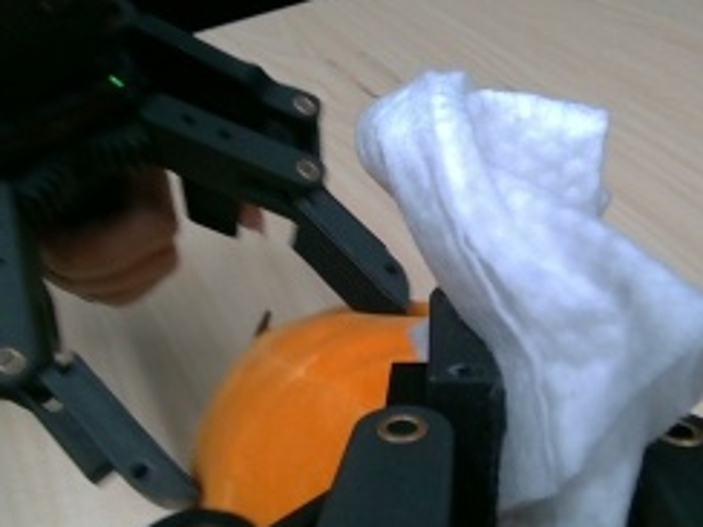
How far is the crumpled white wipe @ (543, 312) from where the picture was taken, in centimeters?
Approximately 6.8 centimeters.

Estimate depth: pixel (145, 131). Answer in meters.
Depth: 0.173 meters.

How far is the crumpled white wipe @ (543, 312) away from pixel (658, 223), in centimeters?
Straight line: 27.6 centimeters.

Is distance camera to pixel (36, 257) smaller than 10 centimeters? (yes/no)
no

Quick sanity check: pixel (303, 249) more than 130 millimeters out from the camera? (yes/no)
yes

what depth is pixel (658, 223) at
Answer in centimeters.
About 30.6 centimeters from the camera.

